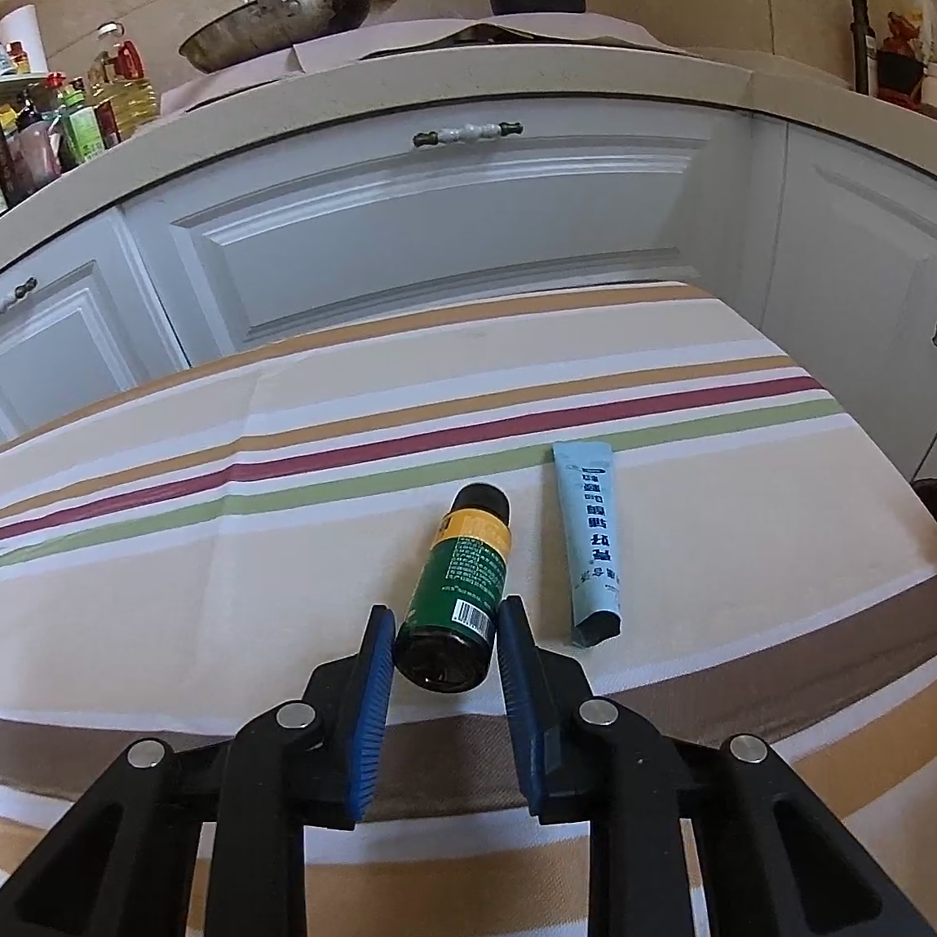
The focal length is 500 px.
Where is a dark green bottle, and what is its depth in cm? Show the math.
Pixel: (459, 593)
Opposite edges: (419, 580), (503, 596)
Apparent size = sqrt((503 - 419)^2 + (596 - 580)^2) = 86 px
Physical size: about 2.2 cm
Distance from the camera = focal length * physical size / apparent size = 500 * 2.2 / 86 = 12.8 cm
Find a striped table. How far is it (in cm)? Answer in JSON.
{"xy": [112, 585], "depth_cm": 17.6}
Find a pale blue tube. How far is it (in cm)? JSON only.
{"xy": [591, 544], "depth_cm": 14.4}
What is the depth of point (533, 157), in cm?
47.5
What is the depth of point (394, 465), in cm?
20.2
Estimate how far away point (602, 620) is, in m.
0.128
